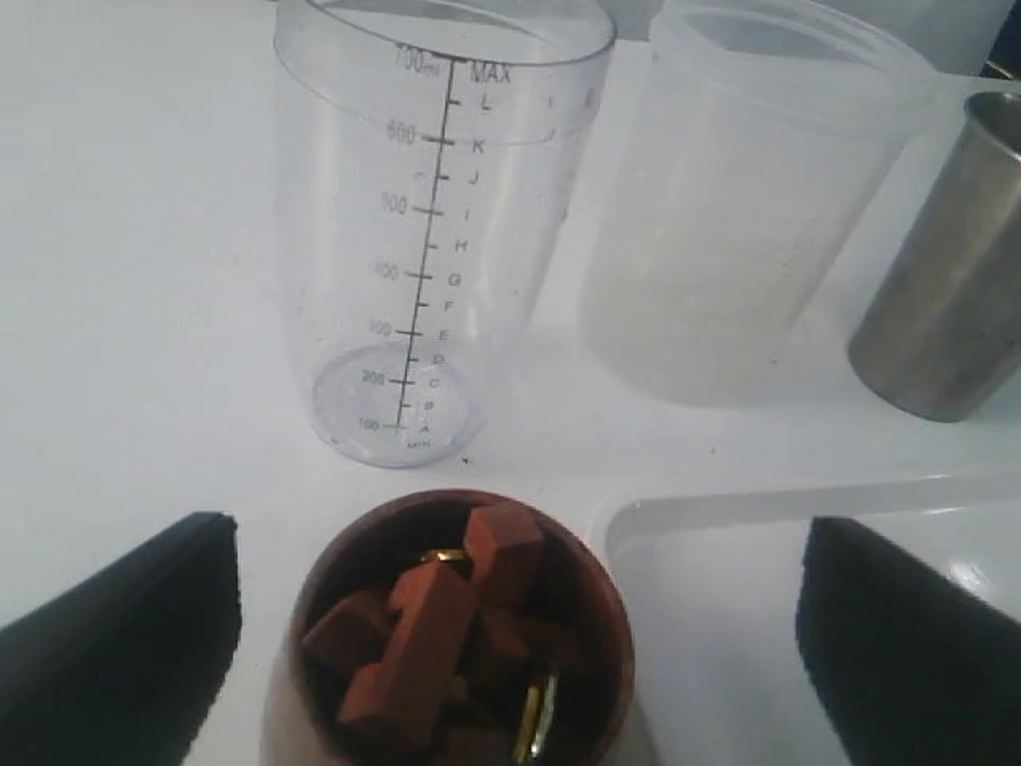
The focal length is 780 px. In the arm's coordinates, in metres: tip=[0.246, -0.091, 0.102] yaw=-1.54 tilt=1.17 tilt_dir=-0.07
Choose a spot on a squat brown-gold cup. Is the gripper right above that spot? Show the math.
Squat brown-gold cup: at (463, 639)
Spot straight below the gripper: (468, 667)
Gap right in the picture: about -0.001 m
Gap up in the picture: about 0.005 m
Picture right, in the arm's axes = (cos(yaw), sin(yaw)) = (cos(-1.54), sin(-1.54)) = (0.031, -1.000)
Picture up, in the arm's axes = (-sin(yaw), cos(yaw)) = (1.000, 0.031)
Move = gap right * picture right + gap up * picture up = -0.001 * (0.031, -1.000) + 0.005 * (1.000, 0.031) = (0.005, 0.001) m
New position = tip + move = (0.246, -0.091) + (0.005, 0.001) = (0.251, -0.090) m
Length of the move = sqrt(0.005^2 + 0.001^2) = 0.005 m
Lined up (within 0.02 m)? 0.005 < 0.02, so yes
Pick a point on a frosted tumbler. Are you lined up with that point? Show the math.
Frosted tumbler: at (750, 208)
Spot straight below the gripper: (468, 667)
Gap right in the picture: about 0.089 m
Gap up in the picture: about 0.162 m
Picture right, in the arm's axes = (cos(yaw), sin(yaw)) = (cos(-1.54), sin(-1.54)) = (0.031, -1.000)
Picture up, in the arm's axes = (-sin(yaw), cos(yaw)) = (1.000, 0.031)
Move = gap right * picture right + gap up * picture up = 0.089 * (0.031, -1.000) + 0.162 * (1.000, 0.031) = (0.165, -0.084) m
New position = tip + move = (0.246, -0.091) + (0.165, -0.084) = (0.411, -0.175) m
Length of the move = sqrt(0.165^2 + (-0.084)^2) = 0.185 m
Lined up (within 0.02 m)? 0.185 >= 0.02, so no
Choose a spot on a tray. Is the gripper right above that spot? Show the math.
Tray: at (718, 639)
Spot straight below the gripper: (468, 667)
Gap right in the picture: about 0.094 m
Gap up in the picture: about 0.052 m
Picture right, in the arm's axes = (cos(yaw), sin(yaw)) = (cos(-1.54), sin(-1.54)) = (0.031, -1.000)
Picture up, in the arm's axes = (-sin(yaw), cos(yaw)) = (1.000, 0.031)
Move = gap right * picture right + gap up * picture up = 0.094 * (0.031, -1.000) + 0.052 * (1.000, 0.031) = (0.055, -0.092) m
New position = tip + move = (0.246, -0.091) + (0.055, -0.092) = (0.301, -0.183) m
Length of the move = sqrt(0.055^2 + (-0.092)^2) = 0.107 m
Lined up (within 0.02 m)? 0.107 >= 0.02, so no
